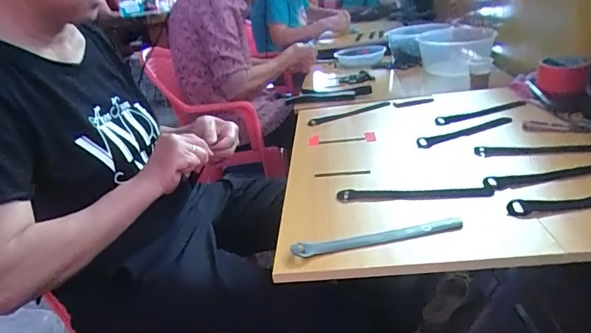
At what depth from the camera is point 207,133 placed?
0.888 meters

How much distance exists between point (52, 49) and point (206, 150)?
404mm

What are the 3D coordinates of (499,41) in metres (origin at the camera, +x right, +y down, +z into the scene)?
(1.191, -0.729, 2.554)

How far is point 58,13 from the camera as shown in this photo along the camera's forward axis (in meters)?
0.840

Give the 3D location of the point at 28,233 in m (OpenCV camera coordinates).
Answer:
(-0.359, 0.089, 0.588)

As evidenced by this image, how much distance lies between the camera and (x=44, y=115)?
711 millimetres

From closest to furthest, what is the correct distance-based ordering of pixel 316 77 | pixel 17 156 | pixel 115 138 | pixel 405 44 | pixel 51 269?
pixel 51 269 → pixel 17 156 → pixel 115 138 → pixel 316 77 → pixel 405 44

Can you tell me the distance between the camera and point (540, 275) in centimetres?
67.5

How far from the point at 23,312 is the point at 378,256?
0.937 meters

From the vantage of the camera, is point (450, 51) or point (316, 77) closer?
point (316, 77)

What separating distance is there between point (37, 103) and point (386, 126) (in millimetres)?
783

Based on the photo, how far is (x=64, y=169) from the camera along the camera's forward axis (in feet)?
2.260

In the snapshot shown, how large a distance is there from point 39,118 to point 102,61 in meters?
0.380

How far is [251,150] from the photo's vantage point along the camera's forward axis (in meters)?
1.673

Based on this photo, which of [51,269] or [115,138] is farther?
[115,138]

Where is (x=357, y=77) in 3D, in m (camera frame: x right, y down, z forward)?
(0.259, -0.371, 1.834)

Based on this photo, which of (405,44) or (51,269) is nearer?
(51,269)

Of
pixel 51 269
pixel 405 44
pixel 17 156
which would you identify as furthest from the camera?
pixel 405 44

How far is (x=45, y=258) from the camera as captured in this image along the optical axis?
1.882 ft

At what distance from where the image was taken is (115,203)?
649mm

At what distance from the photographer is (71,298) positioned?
709 mm

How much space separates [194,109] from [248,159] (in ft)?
1.089

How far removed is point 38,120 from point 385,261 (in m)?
0.583
